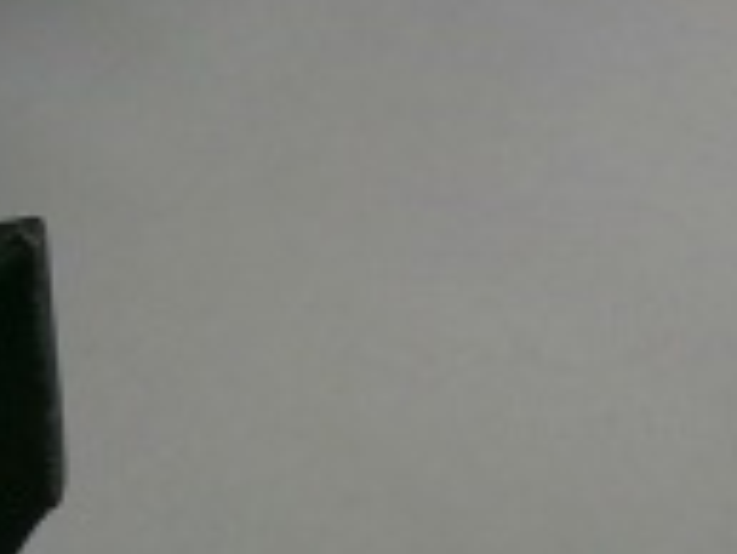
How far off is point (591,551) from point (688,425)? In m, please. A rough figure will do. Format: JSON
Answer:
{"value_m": 0.03}
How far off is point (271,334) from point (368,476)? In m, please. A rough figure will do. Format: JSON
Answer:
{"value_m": 0.04}
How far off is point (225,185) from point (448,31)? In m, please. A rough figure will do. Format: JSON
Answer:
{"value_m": 0.07}
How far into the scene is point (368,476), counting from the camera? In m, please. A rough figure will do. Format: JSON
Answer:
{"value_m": 0.22}
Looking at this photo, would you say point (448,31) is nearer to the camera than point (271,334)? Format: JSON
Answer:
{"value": false}
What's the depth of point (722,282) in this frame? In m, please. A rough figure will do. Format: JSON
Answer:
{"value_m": 0.22}
